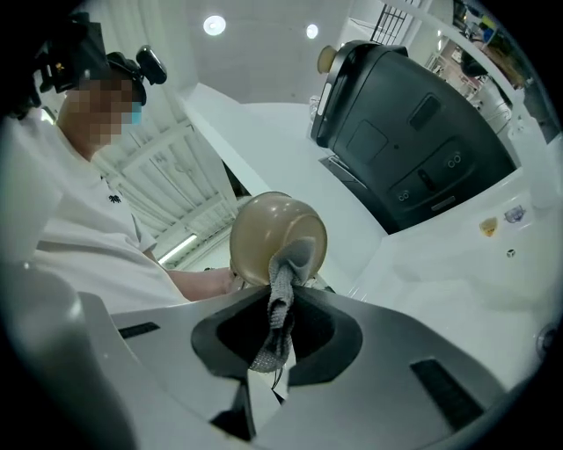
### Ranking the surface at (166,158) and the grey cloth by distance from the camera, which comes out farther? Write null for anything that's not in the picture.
surface at (166,158)

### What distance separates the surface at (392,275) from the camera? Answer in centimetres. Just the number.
27.4

